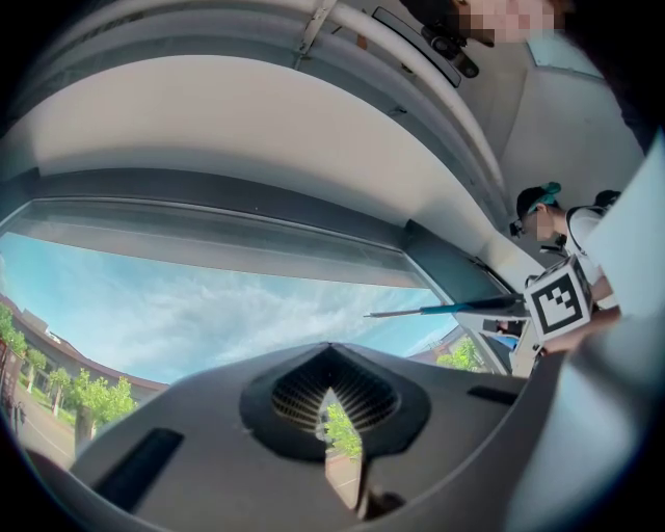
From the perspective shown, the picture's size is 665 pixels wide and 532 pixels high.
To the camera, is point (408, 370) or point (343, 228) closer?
point (408, 370)

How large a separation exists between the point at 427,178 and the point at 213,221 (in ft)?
2.192

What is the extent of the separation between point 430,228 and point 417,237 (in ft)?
0.535

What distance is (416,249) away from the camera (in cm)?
52.5

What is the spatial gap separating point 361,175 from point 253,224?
0.324 meters

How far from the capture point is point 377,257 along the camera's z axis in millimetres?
557

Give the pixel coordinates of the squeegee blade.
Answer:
[401,313]

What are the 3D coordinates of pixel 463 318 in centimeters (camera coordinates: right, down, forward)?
(21.3, 8.0, 19.8)

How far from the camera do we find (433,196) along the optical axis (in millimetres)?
507

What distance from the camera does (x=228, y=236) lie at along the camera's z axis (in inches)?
14.63

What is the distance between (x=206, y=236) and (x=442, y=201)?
825mm

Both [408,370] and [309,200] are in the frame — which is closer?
[408,370]

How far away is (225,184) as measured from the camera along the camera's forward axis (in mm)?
318

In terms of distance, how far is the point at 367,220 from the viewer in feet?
1.623

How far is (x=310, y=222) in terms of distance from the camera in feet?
1.357

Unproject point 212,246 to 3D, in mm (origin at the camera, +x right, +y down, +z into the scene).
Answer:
(-320, -58, 374)

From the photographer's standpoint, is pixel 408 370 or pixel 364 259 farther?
pixel 364 259

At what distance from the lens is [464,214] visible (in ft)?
2.007
